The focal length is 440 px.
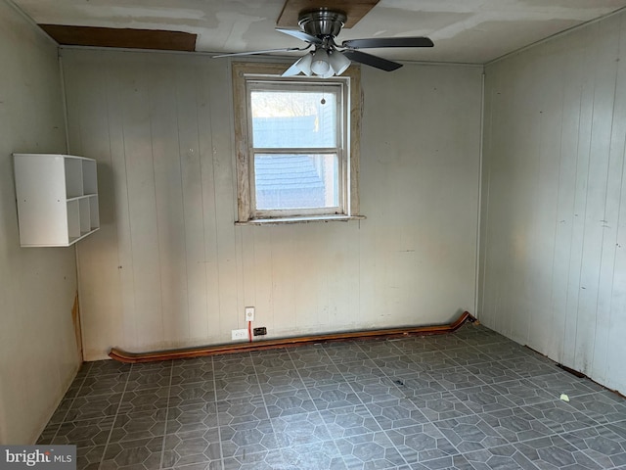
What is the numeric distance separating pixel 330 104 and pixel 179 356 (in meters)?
2.41

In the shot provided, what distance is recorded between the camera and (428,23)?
110 inches

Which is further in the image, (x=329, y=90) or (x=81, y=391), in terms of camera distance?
(x=329, y=90)

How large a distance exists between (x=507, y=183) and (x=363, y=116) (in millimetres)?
1337

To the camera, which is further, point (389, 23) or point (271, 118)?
point (271, 118)

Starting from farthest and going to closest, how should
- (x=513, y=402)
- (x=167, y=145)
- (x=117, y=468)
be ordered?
(x=167, y=145) → (x=513, y=402) → (x=117, y=468)

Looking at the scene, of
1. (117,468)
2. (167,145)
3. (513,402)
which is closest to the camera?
(117,468)

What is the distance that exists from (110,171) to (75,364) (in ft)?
4.68

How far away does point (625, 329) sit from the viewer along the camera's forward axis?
276 centimetres

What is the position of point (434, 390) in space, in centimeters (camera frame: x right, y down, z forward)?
(81, 103, 291)

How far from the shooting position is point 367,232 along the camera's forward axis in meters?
3.81

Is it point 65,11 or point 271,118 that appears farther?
point 271,118

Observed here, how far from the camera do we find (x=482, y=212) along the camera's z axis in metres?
4.00

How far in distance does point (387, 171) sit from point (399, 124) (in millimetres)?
413

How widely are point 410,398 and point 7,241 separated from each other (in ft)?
8.06

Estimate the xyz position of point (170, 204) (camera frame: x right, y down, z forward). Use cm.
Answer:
(-111, -24, 339)

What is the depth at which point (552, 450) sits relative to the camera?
2.26m

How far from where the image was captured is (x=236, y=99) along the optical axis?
340 cm

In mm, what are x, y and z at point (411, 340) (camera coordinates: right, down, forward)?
(850, 909, 3775)

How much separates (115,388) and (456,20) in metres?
3.29

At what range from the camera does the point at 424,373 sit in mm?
3152

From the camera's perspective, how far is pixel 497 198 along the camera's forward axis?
12.5 feet

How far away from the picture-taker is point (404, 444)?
92.0 inches
